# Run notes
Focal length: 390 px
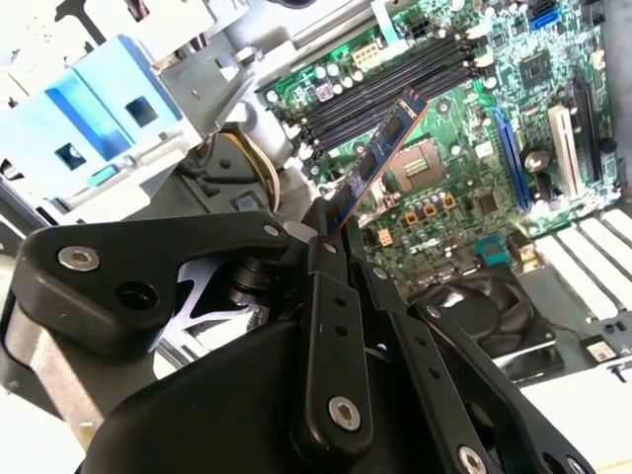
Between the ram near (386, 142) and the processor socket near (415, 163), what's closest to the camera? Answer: Going with the ram.
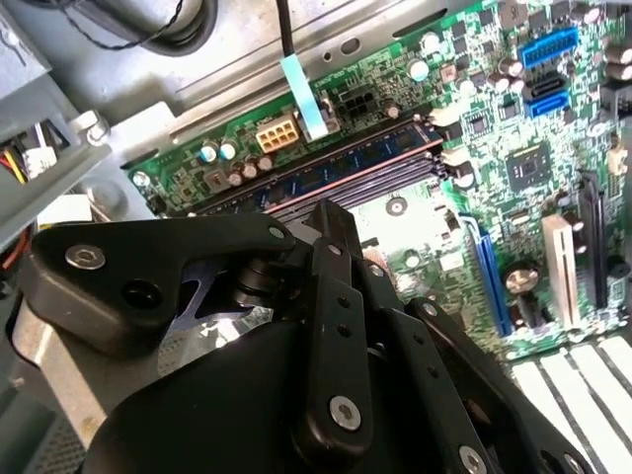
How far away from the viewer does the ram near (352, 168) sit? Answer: About 17.2cm from the camera.
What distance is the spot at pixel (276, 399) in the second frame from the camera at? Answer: 6.7cm from the camera.
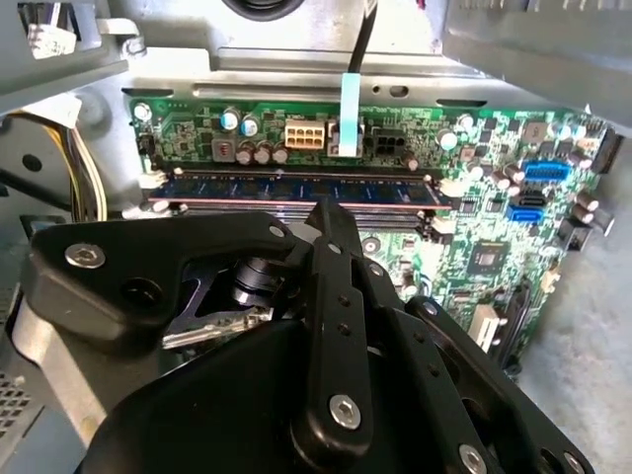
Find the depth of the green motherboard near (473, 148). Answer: It's roughly 19.8cm from the lens.
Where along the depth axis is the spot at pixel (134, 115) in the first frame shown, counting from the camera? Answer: Roughly 17.1cm from the viewpoint.
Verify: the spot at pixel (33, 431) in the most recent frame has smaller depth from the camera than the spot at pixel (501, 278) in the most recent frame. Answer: yes
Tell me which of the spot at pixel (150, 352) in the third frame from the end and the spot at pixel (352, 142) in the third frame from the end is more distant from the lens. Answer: The spot at pixel (352, 142) in the third frame from the end is further away.
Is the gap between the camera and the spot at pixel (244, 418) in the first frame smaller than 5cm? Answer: no
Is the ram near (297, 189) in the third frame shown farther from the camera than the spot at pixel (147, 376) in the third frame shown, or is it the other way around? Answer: I think the ram near (297, 189) in the third frame shown.
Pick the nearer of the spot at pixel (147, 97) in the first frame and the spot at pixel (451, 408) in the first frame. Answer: The spot at pixel (451, 408) in the first frame, I think.
